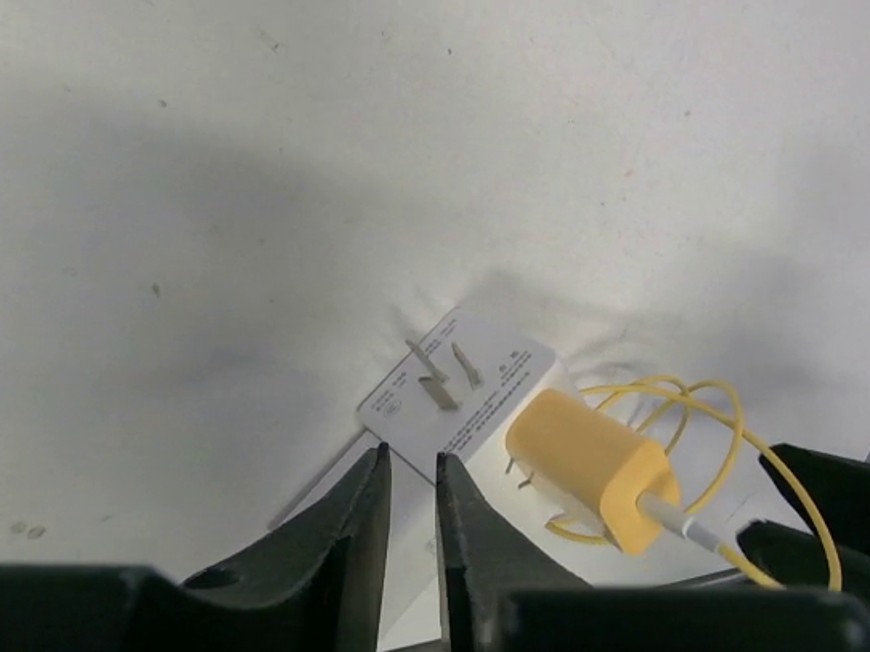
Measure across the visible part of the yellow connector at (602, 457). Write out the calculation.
Real span ~ 2.6 cm
Edge pixels: (571, 495), (628, 427)
Apparent span = sqrt((628 - 571)**2 + (495 - 427)**2) = 89 px
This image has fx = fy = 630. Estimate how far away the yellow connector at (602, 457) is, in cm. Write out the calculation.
Distance = focal length * real span / apparent span = 630 * 2.6 / 89 = 18.4 cm
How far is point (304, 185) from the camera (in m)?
0.197
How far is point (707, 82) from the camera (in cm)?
28.2
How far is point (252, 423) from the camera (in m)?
0.220
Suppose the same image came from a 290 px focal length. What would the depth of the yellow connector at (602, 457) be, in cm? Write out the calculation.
Distance = focal length * real span / apparent span = 290 * 2.6 / 89 = 8.5 cm
